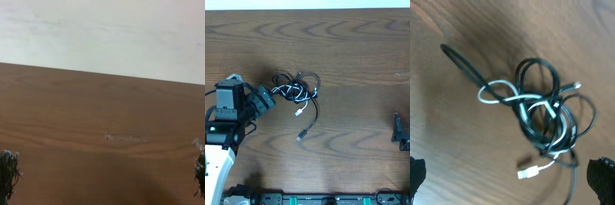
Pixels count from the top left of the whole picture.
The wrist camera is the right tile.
### Determine whether the small flat white plug at pixel column 527, row 172 is within 10 in of the end-effector fingertips. Answer yes or no.
yes

